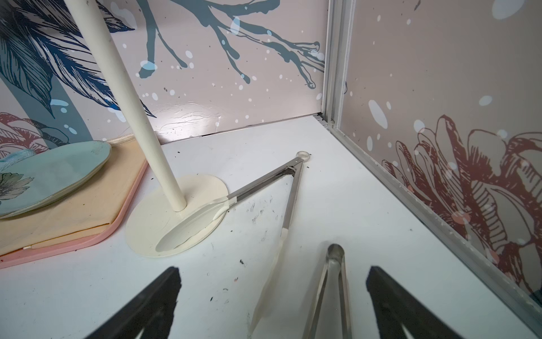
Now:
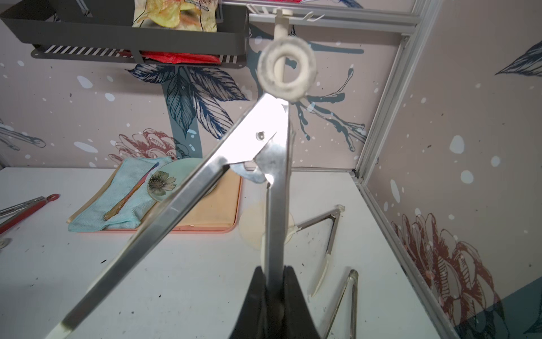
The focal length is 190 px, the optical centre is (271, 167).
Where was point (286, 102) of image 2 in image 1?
moved
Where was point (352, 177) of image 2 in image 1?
[319, 121]
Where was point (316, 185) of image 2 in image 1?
[268, 139]
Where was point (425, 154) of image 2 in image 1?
[413, 24]
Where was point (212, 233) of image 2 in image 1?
[72, 252]
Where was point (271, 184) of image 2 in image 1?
moved
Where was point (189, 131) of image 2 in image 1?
[54, 103]
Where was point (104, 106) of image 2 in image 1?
out of view
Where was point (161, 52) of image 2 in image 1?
out of view
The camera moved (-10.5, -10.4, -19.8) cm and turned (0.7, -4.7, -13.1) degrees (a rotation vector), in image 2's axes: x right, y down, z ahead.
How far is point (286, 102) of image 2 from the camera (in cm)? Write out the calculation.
Same point in image 1: it moved, so can't triangulate
Depth by eye ≈ 7.4 cm
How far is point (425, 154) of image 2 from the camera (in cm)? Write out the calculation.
Same point in image 1: (413, 24)
Lens distortion: small, but non-square pixels can throw off triangulation
Depth by eye ≈ 44.9 cm
